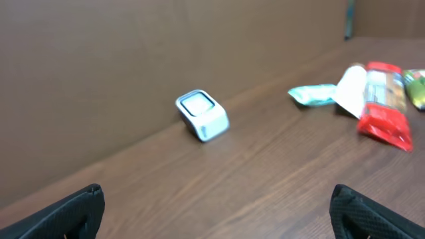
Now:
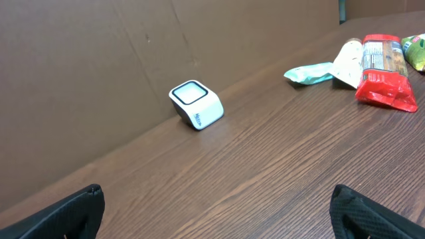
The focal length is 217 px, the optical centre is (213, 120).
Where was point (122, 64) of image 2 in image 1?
[132, 70]
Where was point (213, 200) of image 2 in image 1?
[218, 219]
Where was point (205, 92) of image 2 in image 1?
[212, 104]
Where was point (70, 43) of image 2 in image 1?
[83, 47]
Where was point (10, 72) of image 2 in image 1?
[23, 74]
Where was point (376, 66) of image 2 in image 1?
[378, 100]
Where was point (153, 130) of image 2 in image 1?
[158, 135]
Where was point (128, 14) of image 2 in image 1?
[142, 22]
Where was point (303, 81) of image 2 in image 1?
[307, 104]
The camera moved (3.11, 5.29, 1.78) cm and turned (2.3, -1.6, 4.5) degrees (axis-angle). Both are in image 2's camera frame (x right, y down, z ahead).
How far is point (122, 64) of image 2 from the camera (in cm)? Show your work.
Match in image 1: (132, 70)
Lens distortion: small
Without the rotation = (132, 70) rotated by (-2.3, 1.6, -4.5) degrees = (136, 86)
Parallax in y = 86 − 64 = 22 px
Pixels from centre = 86 − 120 = -34 px
Depth = (focal length × move down − pixels from centre × move ahead) ÷ parallax = (217 × 5.29 − (-34) × 1.78) ÷ 22 = (1147.93 − (-60.52)) ÷ 22 = 1208.45 ÷ 22 = 54.9 cm
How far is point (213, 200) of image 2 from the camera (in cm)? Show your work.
Match in image 1: (218, 219)
Lens distortion: small
Without the rotation = (218, 219) rotated by (-2.3, 1.6, -4.5) degrees = (232, 229)
Parallax in y = 229 − 200 = 29 px
Pixels from centre = 229 − 120 = 109 px
Depth = (focal length × move down − pixels from centre × move ahead) ÷ parallax = (217 × 5.29 − 109 × 1.78) ÷ 29 = (1147.93 − 194.02) ÷ 29 = 953.91 ÷ 29 = 32.9 cm
